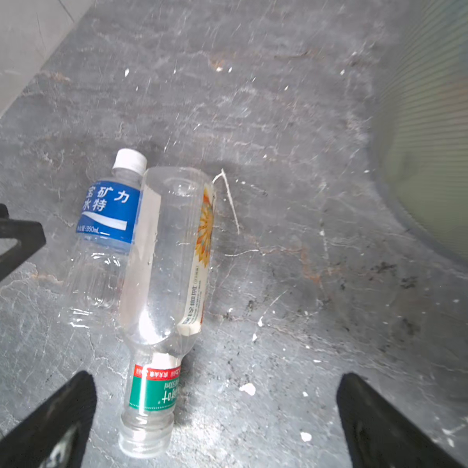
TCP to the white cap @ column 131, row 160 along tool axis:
20 centimetres
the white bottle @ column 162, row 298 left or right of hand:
Left
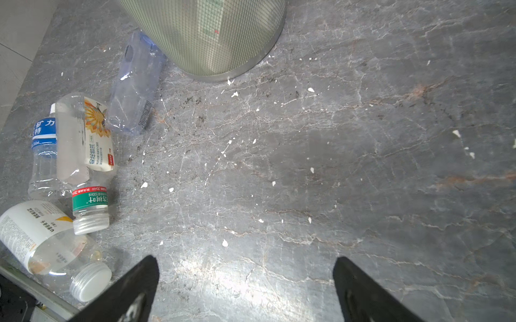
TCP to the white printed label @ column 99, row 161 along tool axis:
19 centimetres
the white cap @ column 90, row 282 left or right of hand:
Left
